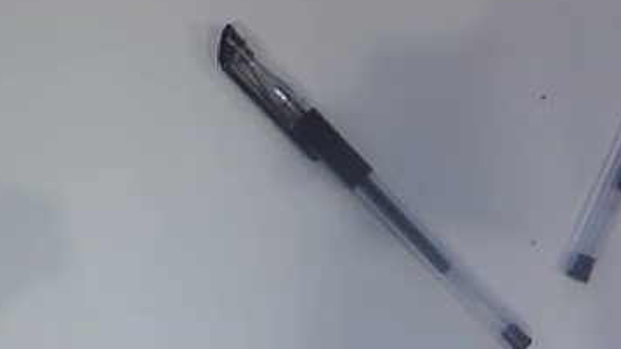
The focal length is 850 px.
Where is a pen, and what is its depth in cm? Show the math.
Position in the image: (254, 73)
Edges: (220, 39), (527, 346)
Size in the image = √((527 - 220)² + (346 - 39)²) = 434 px
Actual size ≈ 15.1 cm
Distance = focal length × actual size / size in the image = 850 × 15.1 / 434 = 29.6 cm
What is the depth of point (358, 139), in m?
0.302
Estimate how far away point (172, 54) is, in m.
0.292
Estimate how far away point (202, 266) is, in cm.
29.3
